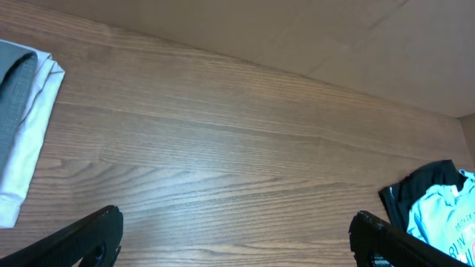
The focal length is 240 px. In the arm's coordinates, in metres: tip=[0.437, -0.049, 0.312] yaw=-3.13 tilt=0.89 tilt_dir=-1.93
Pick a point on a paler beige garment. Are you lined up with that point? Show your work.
Paler beige garment: at (30, 137)
Where the gripper would land if it went straight down: (152, 220)
Gap right in the image ≈ -0.176 m
Gap up in the image ≈ 0.104 m
Image right, in the arm's axes = (cos(yaw), sin(yaw)) = (cos(-3.13), sin(-3.13)) = (-1.000, -0.012)
Image up, in the arm's axes = (-sin(yaw), cos(yaw)) = (0.012, -1.000)
Move = gap right × image right + gap up × image up = -0.176 × (-1.000, -0.012) + 0.104 × (0.012, -1.000) = (0.177, -0.102) m
New position = tip + move = (0.437, -0.049) + (0.177, -0.102) = (0.614, -0.151) m
Distance to move = √(0.177² + (-0.102)²) = 0.204 m
Lined up (within 0.02 m)? 0.204 ≥ 0.02, so no
